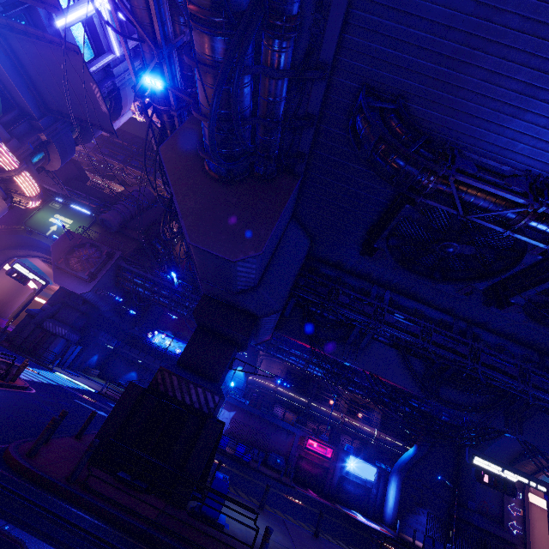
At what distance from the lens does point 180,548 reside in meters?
6.89

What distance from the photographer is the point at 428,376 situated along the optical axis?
16500 mm

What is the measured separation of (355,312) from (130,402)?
10732 mm

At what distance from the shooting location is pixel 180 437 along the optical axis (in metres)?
10.3

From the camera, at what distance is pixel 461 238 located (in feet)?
34.2

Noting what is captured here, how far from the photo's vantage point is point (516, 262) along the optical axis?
10.1 metres

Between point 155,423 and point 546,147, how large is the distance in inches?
610

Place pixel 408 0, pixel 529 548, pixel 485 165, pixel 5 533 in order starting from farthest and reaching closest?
1. pixel 529 548
2. pixel 485 165
3. pixel 408 0
4. pixel 5 533

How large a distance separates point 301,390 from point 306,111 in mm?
38497

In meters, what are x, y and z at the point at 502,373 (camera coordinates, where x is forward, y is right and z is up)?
(13.80, 11.45, -4.98)

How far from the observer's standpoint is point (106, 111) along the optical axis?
1330 cm

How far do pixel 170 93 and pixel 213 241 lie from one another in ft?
27.4

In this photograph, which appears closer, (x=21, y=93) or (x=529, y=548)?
(x=21, y=93)

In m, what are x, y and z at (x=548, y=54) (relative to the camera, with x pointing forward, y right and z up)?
(6.38, 6.37, 5.12)

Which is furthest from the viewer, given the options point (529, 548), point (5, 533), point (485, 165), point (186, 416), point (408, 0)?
point (529, 548)

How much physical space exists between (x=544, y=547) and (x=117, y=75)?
5447 cm

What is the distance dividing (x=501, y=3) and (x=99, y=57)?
20.5 metres

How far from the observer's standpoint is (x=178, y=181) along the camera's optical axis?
1068cm

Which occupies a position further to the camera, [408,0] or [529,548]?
[529,548]

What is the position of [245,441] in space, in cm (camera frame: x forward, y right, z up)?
(3134, -328, -1905)

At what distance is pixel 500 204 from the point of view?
23.2 ft

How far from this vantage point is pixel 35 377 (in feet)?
65.8

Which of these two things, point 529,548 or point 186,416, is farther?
point 529,548
